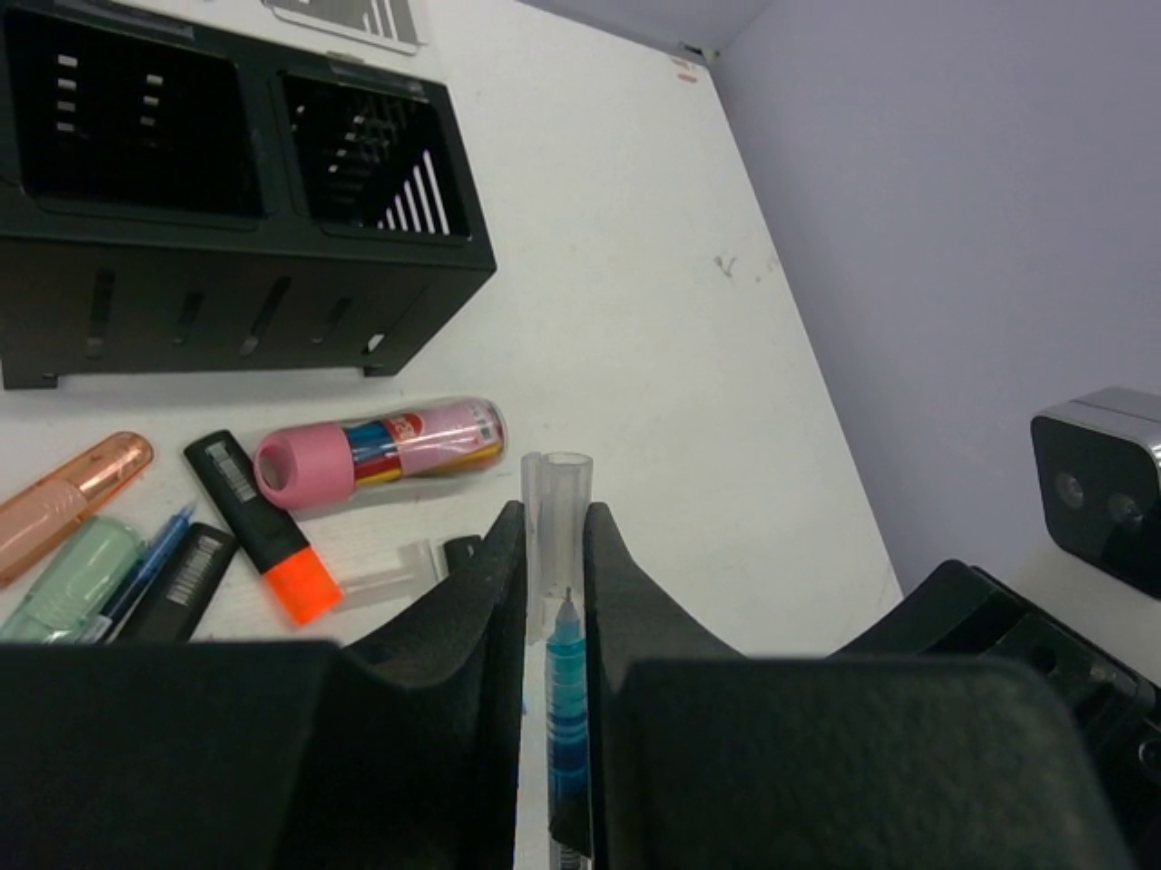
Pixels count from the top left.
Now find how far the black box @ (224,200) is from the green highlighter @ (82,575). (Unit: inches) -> 6.9 inches
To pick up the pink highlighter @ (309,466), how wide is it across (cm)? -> 3.5 centimetres
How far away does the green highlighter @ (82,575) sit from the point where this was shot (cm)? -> 29.8 centimetres
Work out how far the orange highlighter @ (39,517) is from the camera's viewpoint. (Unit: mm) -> 296 millimetres
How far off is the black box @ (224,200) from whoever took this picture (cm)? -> 31.7 centimetres
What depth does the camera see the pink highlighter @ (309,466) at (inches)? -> 13.5 inches
